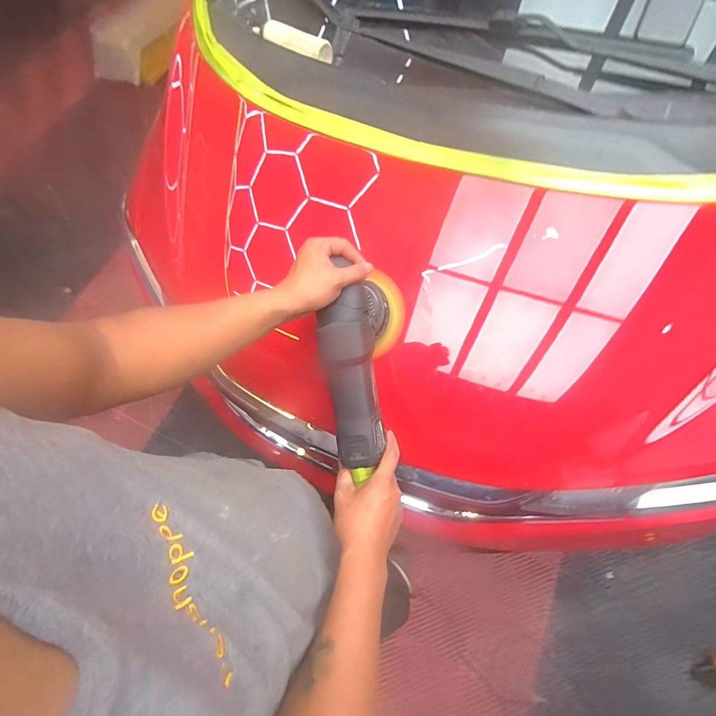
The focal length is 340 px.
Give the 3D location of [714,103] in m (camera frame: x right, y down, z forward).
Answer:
(0.609, -0.434, 0.582)

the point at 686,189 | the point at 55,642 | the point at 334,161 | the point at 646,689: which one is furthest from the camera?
the point at 334,161

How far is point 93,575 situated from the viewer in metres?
0.199

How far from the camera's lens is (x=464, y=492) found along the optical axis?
62.6 cm

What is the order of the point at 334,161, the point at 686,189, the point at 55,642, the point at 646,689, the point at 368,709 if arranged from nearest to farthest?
the point at 55,642 → the point at 368,709 → the point at 686,189 → the point at 646,689 → the point at 334,161

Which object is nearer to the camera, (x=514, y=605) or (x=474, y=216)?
(x=514, y=605)

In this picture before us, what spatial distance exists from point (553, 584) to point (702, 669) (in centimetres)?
45.3

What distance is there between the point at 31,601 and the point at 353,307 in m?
0.389

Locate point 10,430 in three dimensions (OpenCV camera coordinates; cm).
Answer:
(-21.0, 4.4, 20.6)

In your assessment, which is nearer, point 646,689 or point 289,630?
point 289,630

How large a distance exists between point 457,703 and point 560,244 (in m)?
1.546

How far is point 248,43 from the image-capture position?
73.7 centimetres

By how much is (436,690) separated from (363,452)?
109.8 centimetres

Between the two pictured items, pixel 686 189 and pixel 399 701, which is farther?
pixel 399 701

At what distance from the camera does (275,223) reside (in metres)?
1.709

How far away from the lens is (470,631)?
110.1cm

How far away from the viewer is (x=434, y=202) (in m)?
1.463

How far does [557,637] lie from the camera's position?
108.7cm

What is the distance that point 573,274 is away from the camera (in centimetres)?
122.8

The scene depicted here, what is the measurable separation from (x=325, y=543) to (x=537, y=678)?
42.82 inches

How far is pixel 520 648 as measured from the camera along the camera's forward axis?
1077 millimetres

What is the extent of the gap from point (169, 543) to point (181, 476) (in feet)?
0.265

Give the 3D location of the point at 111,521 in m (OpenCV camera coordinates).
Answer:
(-0.160, 0.106, 0.221)
